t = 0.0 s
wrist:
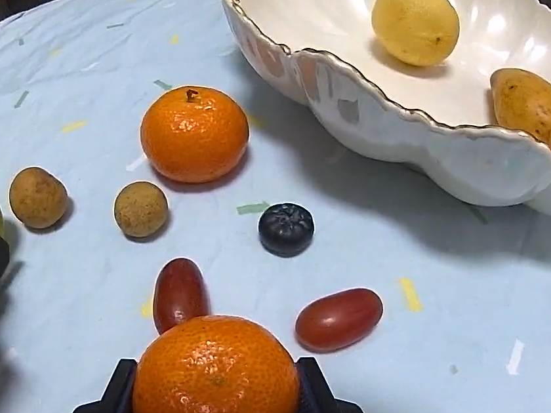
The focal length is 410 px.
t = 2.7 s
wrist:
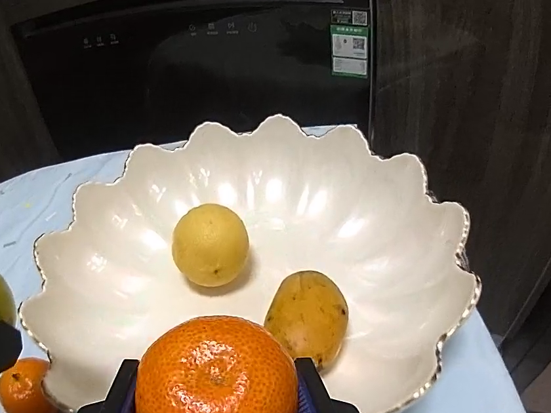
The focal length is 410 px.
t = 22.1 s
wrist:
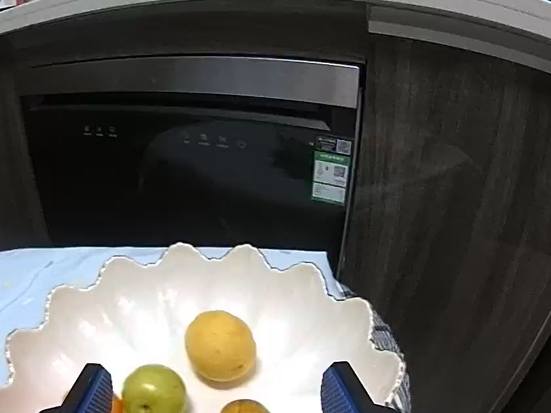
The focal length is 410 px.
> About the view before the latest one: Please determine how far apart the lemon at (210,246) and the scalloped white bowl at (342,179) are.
0.128 m.
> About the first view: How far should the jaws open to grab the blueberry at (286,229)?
0.021 m.
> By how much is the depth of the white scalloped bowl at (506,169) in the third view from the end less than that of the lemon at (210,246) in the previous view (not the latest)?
0.159 m.
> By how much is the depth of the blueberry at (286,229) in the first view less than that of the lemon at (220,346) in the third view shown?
0.144 m.
